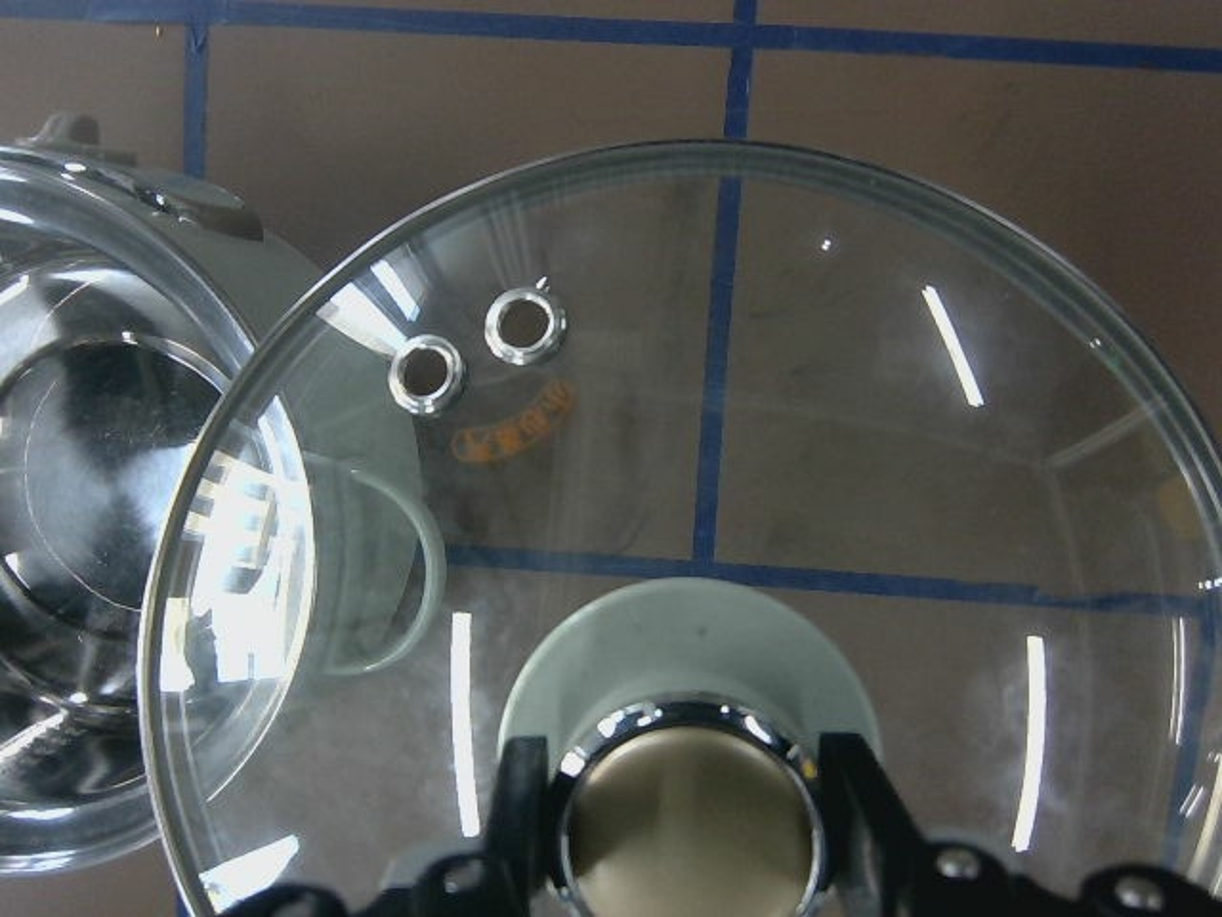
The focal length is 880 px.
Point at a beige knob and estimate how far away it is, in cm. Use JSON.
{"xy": [690, 822], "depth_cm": 13.1}
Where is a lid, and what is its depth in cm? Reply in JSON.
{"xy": [745, 438], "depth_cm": 40.2}
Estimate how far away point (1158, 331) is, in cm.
38.9
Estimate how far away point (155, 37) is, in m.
0.39
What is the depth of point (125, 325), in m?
0.36
